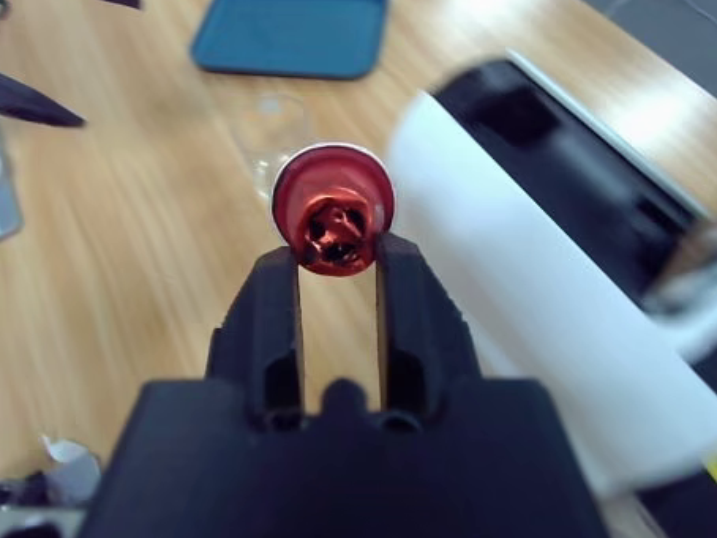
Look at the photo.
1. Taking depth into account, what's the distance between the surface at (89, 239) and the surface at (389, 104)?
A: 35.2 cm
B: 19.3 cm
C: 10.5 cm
A
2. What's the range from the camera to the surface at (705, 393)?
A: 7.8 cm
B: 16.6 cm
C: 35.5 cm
B
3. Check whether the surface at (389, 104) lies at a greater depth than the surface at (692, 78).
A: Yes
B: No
B
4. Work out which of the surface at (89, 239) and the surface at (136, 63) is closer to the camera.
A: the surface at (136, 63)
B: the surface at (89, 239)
B
